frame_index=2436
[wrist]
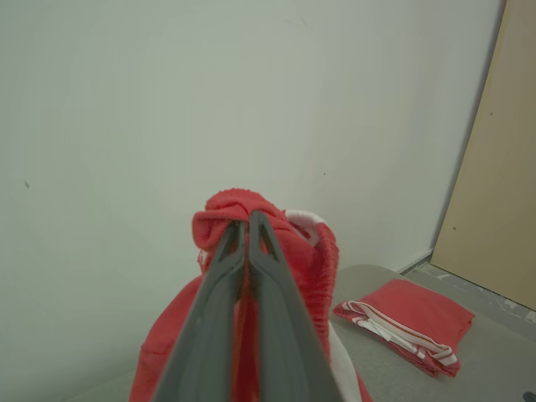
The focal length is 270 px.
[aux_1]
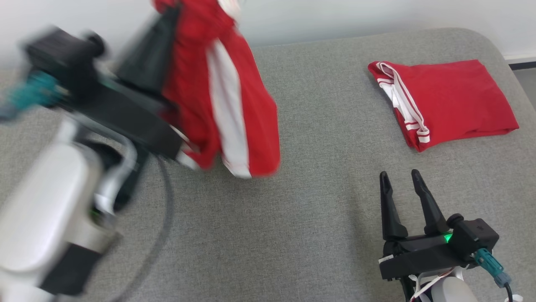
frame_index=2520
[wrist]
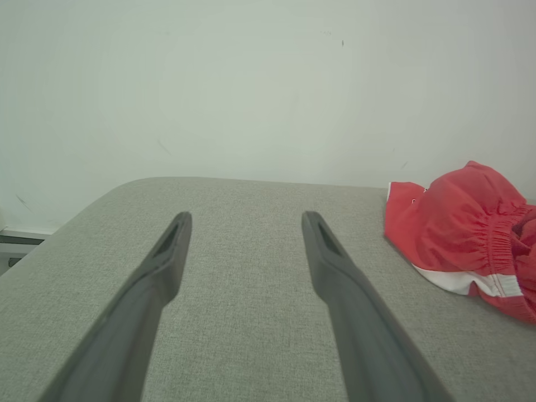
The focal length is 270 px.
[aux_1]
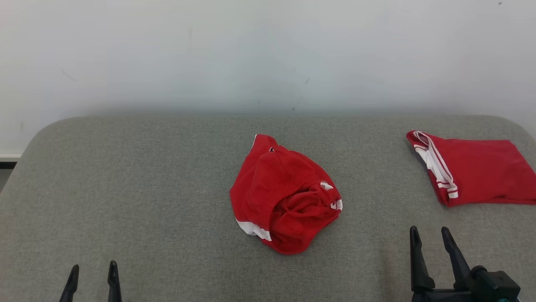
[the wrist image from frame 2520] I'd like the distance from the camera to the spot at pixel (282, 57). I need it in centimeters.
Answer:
57.0
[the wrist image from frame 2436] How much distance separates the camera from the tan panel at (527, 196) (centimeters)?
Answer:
111.4
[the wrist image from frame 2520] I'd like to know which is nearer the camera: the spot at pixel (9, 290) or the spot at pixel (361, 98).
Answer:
spot at pixel (9, 290)
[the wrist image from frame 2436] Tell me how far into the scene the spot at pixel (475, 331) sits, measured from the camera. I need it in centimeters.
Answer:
50.6
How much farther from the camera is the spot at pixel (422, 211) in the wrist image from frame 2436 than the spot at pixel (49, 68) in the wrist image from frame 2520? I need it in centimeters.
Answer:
59.6
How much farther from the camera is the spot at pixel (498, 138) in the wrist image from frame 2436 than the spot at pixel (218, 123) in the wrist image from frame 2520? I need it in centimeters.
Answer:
53.6
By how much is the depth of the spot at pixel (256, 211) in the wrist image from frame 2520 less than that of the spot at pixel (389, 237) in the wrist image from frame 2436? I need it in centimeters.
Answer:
63.0
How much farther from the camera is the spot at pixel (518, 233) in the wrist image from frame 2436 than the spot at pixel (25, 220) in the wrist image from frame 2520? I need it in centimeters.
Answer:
42.0
